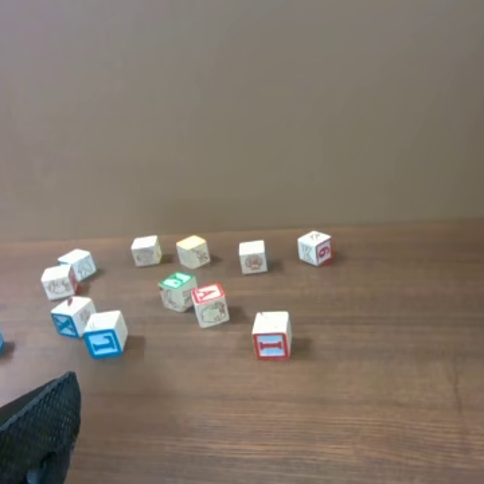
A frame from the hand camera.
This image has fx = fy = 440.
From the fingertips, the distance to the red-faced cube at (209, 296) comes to 350mm.
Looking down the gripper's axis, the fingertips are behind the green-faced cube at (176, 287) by 325mm.
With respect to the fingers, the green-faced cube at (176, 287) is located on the left.
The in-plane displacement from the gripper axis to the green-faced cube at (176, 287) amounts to 122mm to the left and 164mm down.
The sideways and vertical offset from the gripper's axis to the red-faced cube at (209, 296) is 83mm to the left and 160mm down.
